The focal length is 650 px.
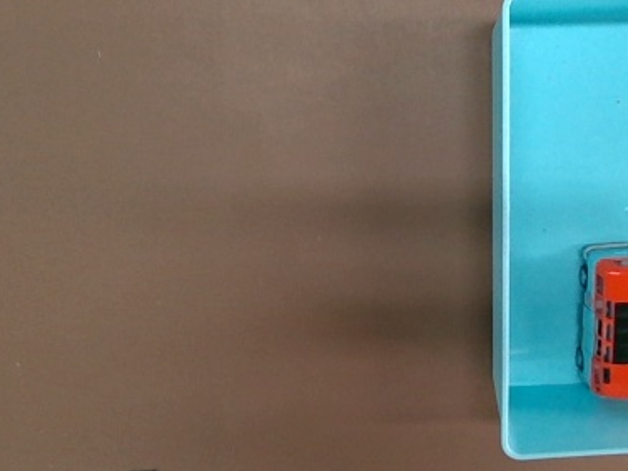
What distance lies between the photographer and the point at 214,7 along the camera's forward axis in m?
0.497

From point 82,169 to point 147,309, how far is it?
4.83 inches

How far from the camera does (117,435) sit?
58.3 centimetres

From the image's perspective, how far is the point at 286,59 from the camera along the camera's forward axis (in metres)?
0.499

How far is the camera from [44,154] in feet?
1.757

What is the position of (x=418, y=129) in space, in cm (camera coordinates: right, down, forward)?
(8.2, -8.2, 49.9)

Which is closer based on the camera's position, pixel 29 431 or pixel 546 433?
pixel 546 433

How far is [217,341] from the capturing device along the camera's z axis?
0.554 m

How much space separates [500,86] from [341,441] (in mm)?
328

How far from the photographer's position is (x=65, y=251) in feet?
1.808

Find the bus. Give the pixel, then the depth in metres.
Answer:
[625, 329], 0.454 metres

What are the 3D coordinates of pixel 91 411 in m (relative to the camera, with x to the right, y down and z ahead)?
(-0.190, 0.153, 0.581)

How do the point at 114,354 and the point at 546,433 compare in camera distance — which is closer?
the point at 546,433

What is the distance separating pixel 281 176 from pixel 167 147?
90mm

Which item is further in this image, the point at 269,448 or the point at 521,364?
the point at 269,448

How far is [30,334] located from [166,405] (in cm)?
12.5

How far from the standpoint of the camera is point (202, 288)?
545 mm

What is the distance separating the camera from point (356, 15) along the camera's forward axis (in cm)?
48.6
